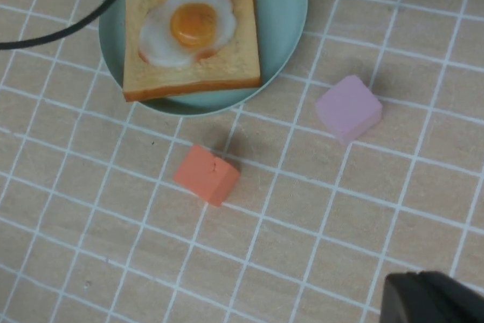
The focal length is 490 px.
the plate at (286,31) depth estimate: 41 cm.
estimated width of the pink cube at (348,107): 4 cm.
